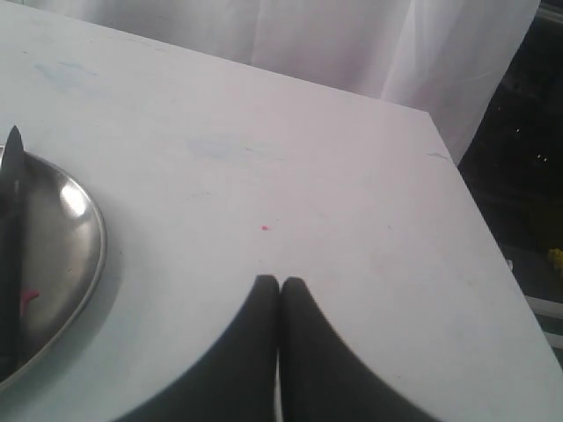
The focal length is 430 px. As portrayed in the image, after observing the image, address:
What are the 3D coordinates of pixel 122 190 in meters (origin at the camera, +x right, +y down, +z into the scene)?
(-0.137, -0.002, 0.379)

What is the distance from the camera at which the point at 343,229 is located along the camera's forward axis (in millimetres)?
396

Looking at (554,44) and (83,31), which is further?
(554,44)

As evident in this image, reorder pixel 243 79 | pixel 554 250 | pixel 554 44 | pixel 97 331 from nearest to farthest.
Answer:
pixel 97 331 < pixel 243 79 < pixel 554 44 < pixel 554 250

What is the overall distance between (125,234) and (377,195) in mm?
251

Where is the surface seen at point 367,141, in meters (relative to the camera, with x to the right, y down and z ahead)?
(0.109, -0.064, 0.546)

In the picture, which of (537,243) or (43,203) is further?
(537,243)

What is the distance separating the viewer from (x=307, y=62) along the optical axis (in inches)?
27.80

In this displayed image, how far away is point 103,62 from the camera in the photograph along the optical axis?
0.580m

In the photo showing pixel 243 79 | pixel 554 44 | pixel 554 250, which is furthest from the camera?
pixel 554 250

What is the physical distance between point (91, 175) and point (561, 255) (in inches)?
66.04

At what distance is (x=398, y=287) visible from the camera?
35.0cm

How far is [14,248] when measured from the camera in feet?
0.981

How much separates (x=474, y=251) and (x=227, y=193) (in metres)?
0.237

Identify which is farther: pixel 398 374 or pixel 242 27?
pixel 242 27

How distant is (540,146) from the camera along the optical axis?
163.8 centimetres

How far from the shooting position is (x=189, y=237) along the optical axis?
34.8 cm

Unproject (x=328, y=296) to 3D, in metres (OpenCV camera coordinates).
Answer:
(0.036, 0.079, 0.327)

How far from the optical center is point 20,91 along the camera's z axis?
478 mm

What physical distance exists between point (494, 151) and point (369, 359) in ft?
5.308

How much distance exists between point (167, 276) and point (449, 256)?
249 millimetres

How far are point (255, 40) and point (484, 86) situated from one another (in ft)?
1.218

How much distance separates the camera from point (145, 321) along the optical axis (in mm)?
278
